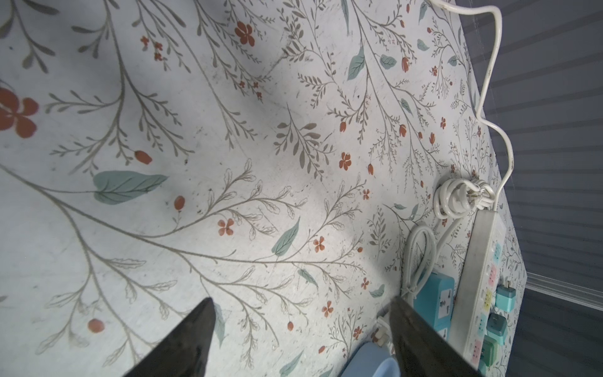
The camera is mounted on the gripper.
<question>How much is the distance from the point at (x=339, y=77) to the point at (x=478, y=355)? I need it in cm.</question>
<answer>49.1 centimetres</answer>
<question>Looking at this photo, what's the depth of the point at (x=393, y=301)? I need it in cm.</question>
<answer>9.1 centimetres</answer>
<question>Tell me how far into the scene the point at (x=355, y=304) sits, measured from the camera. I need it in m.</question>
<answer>0.228 metres</answer>
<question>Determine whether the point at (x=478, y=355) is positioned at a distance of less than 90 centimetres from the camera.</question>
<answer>yes</answer>
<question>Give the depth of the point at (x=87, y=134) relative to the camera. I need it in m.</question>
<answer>0.108 metres</answer>
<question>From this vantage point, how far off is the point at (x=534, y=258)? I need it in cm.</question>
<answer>67.0 centimetres</answer>
